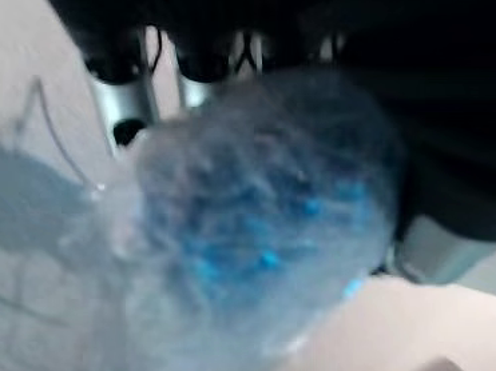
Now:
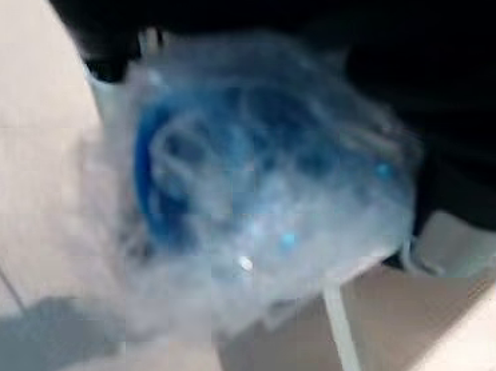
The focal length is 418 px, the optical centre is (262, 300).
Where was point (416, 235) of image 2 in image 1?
on the gripper
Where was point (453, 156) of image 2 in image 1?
on the gripper
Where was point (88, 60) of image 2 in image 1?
on the gripper
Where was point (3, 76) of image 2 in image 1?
out of view
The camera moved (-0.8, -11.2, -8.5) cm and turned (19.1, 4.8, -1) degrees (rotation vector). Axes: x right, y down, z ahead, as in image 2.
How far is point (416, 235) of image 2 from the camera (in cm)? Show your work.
Same point in image 1: it moves with the camera, so can't triangulate
Depth ≈ 10.0 cm
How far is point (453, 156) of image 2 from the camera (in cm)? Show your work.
Same point in image 1: it moves with the camera, so can't triangulate
Depth ≈ 7.2 cm
